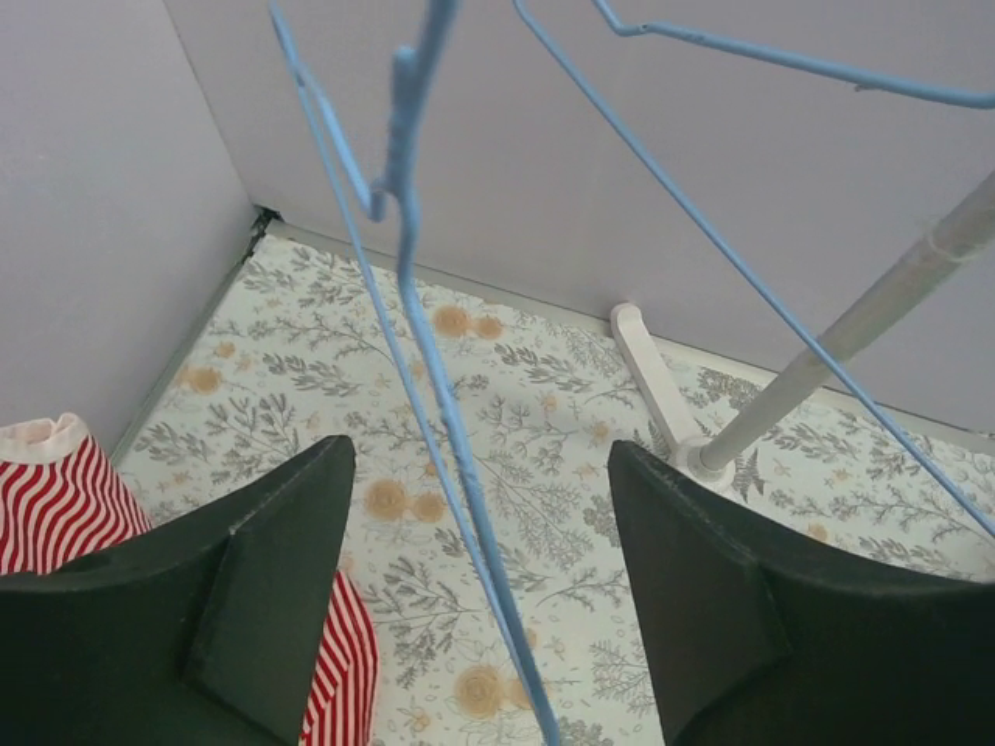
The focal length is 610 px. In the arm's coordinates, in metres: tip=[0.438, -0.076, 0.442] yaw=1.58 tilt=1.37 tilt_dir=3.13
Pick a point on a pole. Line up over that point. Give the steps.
Pole: at (961, 233)
Where the gripper would land: (437, 631)
Gap right in the image ≈ 0.209 m
Gap up in the image ≈ 0.123 m
Image right, in the arm's axes = (cos(yaw), sin(yaw)) = (cos(1.58), sin(1.58)) = (-0.009, 1.000)
Image up, in the arm's axes = (-sin(yaw), cos(yaw)) = (-1.000, -0.009)
Move = gap right * image right + gap up * image up = 0.209 * (-0.009, 1.000) + 0.123 * (-1.000, -0.009) = (-0.125, 0.208) m
New position = tip + move = (0.438, -0.076) + (-0.125, 0.208) = (0.313, 0.132) m
Distance to move = sqrt((-0.125)^2 + 0.208^2) = 0.243 m
Already lined up (within 0.02 m)? 0.243 >= 0.02, so no
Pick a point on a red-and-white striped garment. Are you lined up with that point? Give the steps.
Red-and-white striped garment: at (67, 505)
Where the gripper would land: (437, 631)
Gap right in the image ≈ -0.211 m
Gap up in the image ≈ 0.038 m
Image right, in the arm's axes = (cos(yaw), sin(yaw)) = (cos(1.58), sin(1.58)) = (-0.009, 1.000)
Image up, in the arm's axes = (-sin(yaw), cos(yaw)) = (-1.000, -0.009)
Move = gap right * image right + gap up * image up = -0.211 * (-0.009, 1.000) + 0.038 * (-1.000, -0.009) = (-0.036, -0.211) m
New position = tip + move = (0.438, -0.076) + (-0.036, -0.211) = (0.402, -0.287) m
Distance to move = sqrt((-0.036)^2 + (-0.211)^2) = 0.214 m
Lined up (within 0.02 m)? 0.214 >= 0.02, so no
